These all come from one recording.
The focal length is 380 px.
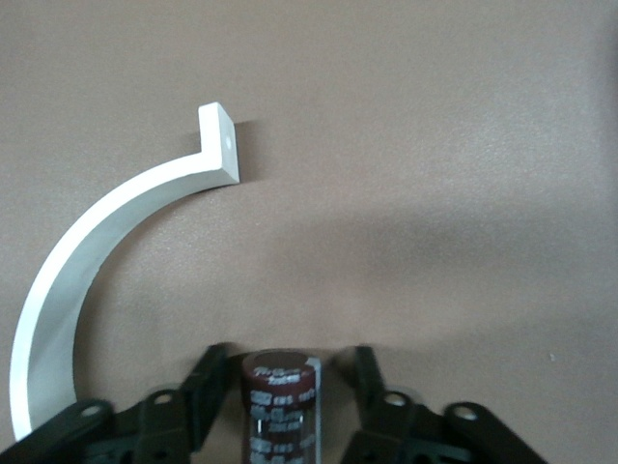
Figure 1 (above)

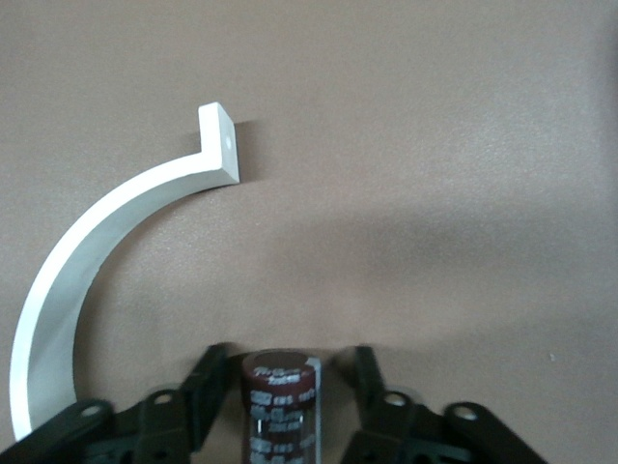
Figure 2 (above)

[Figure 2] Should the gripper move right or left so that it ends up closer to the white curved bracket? left
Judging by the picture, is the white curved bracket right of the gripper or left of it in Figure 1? left
